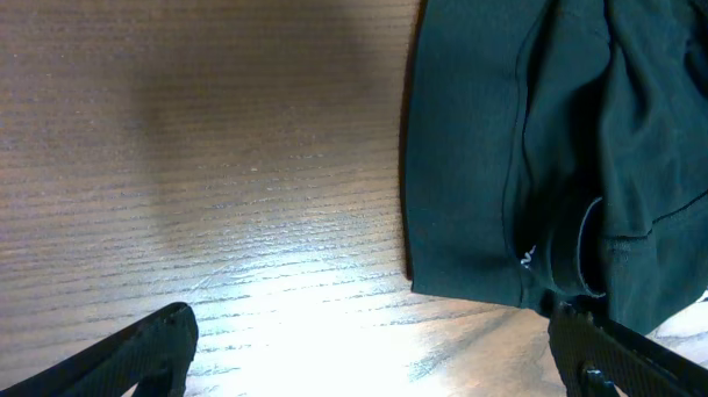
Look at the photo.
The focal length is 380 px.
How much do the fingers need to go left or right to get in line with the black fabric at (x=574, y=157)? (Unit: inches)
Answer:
right: 4 inches
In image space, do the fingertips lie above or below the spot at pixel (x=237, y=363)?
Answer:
above
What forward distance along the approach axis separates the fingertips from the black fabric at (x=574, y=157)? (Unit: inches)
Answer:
approx. 5 inches
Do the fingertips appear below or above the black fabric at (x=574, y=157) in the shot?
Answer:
below
